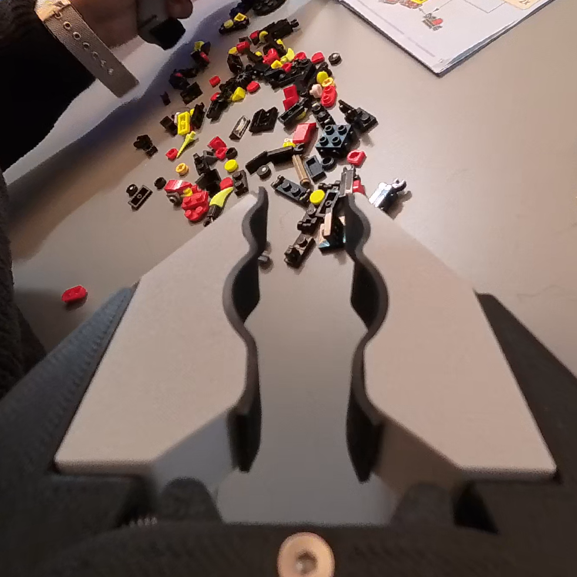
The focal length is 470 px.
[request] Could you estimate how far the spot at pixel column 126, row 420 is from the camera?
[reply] approx. 7.3 cm
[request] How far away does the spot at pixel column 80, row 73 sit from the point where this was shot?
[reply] approx. 36.7 cm
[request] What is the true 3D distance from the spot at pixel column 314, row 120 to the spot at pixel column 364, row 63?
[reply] approx. 5.0 cm
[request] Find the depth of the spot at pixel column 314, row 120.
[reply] approx. 27.1 cm
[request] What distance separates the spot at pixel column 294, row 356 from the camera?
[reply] approx. 20.1 cm
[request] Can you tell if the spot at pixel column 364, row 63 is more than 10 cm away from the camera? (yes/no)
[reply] yes
